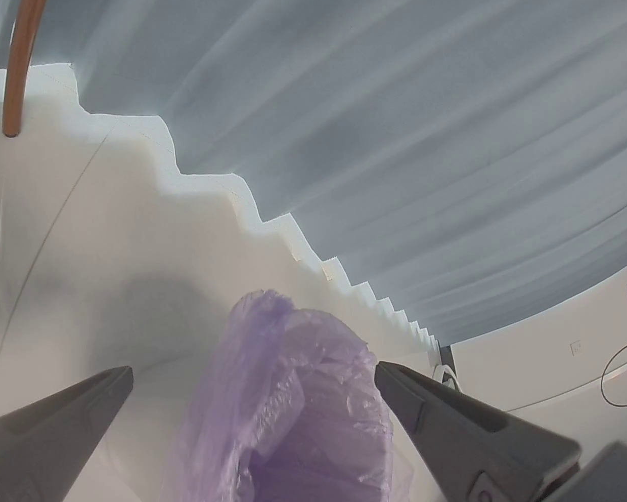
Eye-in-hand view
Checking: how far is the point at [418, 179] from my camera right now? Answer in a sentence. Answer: It's 561 mm away.
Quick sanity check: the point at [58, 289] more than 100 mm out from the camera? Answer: Yes.
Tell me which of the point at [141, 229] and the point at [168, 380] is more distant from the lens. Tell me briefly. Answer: Looks like the point at [141, 229].
